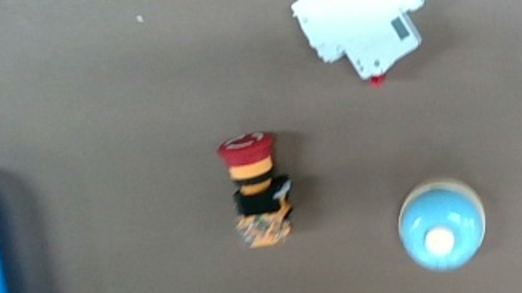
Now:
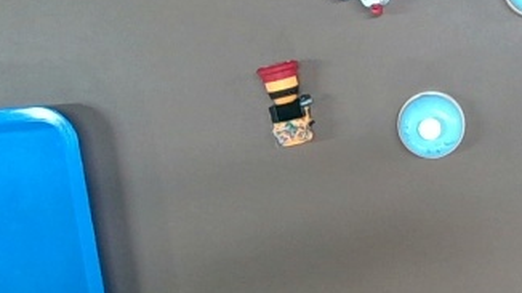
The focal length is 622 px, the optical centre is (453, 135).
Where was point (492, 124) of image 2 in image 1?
[519, 226]
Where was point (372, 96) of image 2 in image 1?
[367, 183]
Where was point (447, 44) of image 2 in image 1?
[468, 123]
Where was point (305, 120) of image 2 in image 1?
[279, 214]
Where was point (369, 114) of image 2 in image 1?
[362, 204]
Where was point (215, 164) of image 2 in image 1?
[166, 252]
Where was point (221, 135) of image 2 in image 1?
[174, 218]
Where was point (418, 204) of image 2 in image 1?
out of view
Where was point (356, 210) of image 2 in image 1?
out of view
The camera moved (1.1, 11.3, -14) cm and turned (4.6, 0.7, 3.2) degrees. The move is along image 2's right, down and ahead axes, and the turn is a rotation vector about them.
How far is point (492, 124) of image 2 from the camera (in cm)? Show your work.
Match in image 1: (519, 226)
Lens distortion: small
Corrected for the turn = (519, 226) rotated by (-4.6, -0.7, -3.2) degrees = (519, 274)
Parallax in y = 274 - 124 = 150 px
Pixels from centre = 274 - 135 = 139 px
Depth = (focal length * move down - pixels from centre * move ahead) / parallax = (622 * 11.3 - 139 * (-14)) / 150 = (7028.6 - (-1946)) / 150 = 8974.6 / 150 = 59.8 cm
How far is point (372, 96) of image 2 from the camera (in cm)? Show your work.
Match in image 1: (367, 183)
Lens distortion: small
Corrected for the turn = (367, 183) rotated by (-4.6, -0.7, -3.2) degrees = (363, 239)
Parallax in y = 239 - 96 = 143 px
Pixels from centre = 239 - 135 = 104 px
Depth = (focal length * move down - pixels from centre * move ahead) / parallax = (622 * 11.3 - 104 * (-14)) / 143 = (7028.6 - (-1456)) / 143 = 8484.6 / 143 = 59.3 cm
